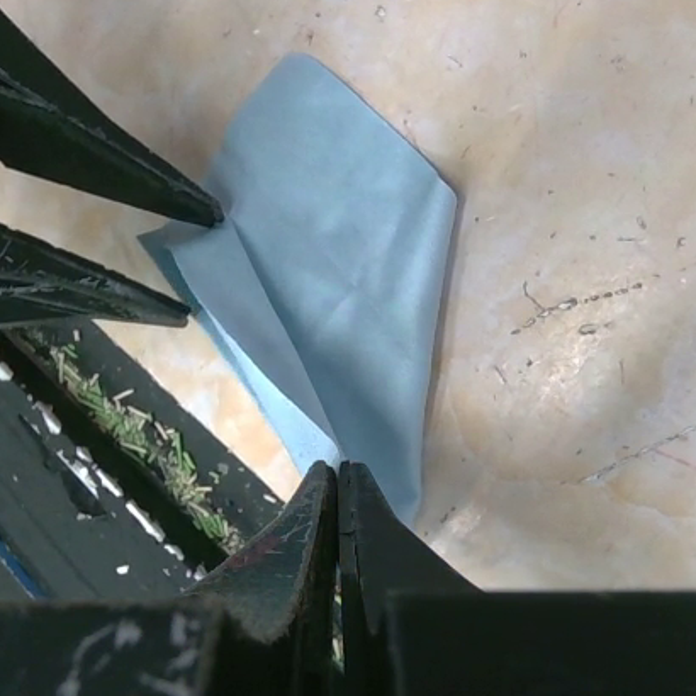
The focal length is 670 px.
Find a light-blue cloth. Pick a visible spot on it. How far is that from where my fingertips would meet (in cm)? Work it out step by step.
Where the fingertips would meet: at (343, 474), depth ~ 14.9 cm
Light-blue cloth: at (316, 286), depth ~ 19.1 cm
Ahead = object depth - fingertip depth = 19.1 - 14.9 = 4.2 cm
Right of the fingertips ~ -0.9 cm
Down from the fingertips ~ -4.8 cm
Straight-line distance = sqrt(ahead**2 + right**2 + down**2) = sqrt(4.2**2 + (-0.9)**2 + (-4.8)**2) = 6.4 cm
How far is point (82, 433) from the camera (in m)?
0.252
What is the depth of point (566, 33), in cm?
15.8
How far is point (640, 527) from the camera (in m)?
0.157
